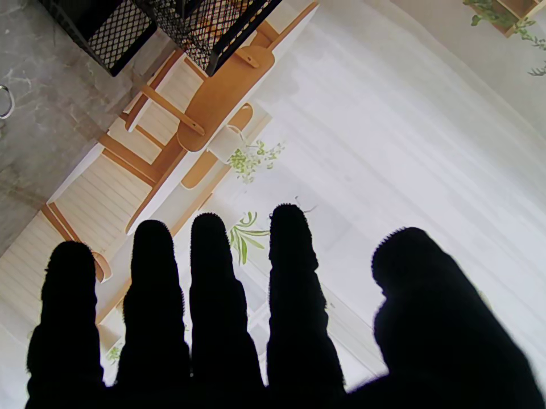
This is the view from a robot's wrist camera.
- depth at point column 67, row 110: 28.7 cm
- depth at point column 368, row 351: 44.0 cm
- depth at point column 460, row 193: 44.8 cm
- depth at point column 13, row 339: 41.7 cm
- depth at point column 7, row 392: 41.3 cm
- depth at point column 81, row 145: 37.9 cm
